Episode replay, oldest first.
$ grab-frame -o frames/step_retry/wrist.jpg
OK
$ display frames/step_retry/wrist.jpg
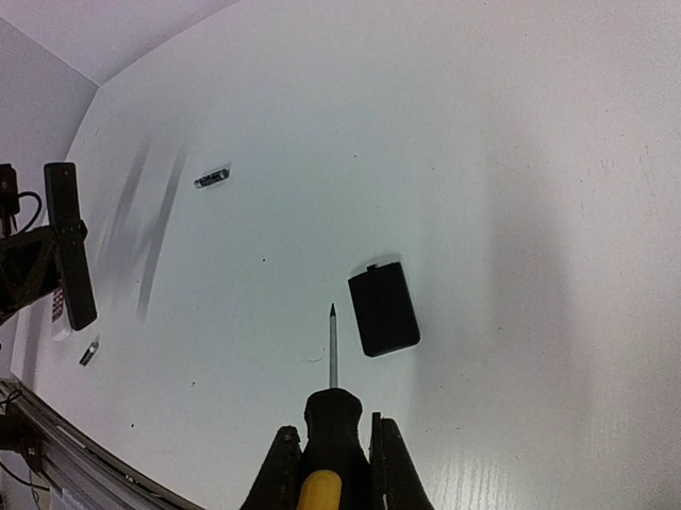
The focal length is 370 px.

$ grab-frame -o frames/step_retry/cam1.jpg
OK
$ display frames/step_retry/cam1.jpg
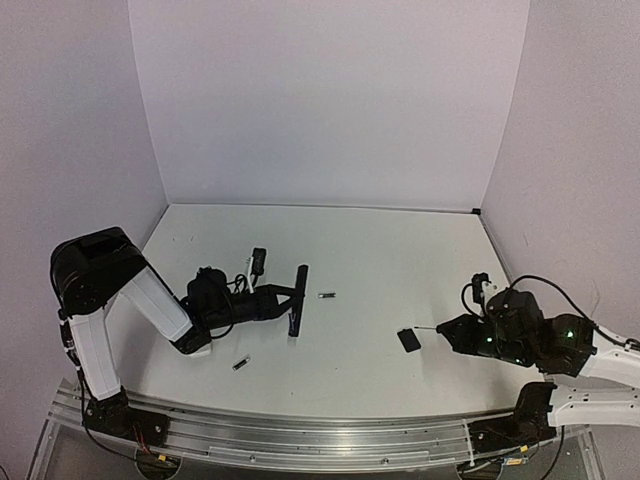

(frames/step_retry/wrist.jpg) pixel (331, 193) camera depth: 291 millimeters
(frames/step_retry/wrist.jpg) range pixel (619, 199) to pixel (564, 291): 76 millimeters
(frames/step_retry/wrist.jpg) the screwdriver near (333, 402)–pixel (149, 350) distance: 305 millimeters
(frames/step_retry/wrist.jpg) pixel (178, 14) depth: 577 millimeters
